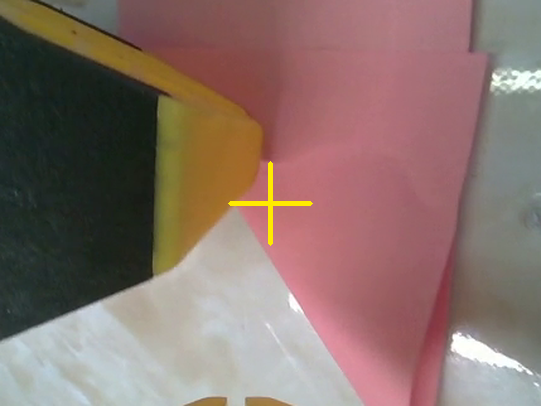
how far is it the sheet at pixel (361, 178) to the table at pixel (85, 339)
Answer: 13.9 cm.
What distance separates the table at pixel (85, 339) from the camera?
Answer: 19.3 cm.
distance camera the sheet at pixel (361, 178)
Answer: 11.2 cm.
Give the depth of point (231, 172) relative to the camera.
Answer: 10.6 cm.
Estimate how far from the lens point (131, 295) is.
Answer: 16.8 cm.
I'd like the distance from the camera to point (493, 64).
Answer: 9.3 cm.
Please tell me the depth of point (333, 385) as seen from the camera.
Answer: 12.8 cm.
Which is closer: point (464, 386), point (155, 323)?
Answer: Point (464, 386).
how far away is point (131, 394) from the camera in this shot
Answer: 18.2 cm.
